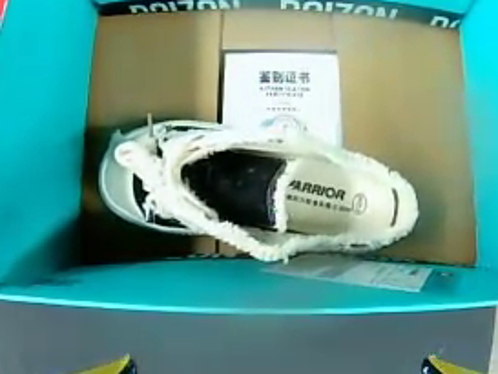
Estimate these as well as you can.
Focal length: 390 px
- how wide the shoe is (centimetres)? A rough figure will do.
= 8
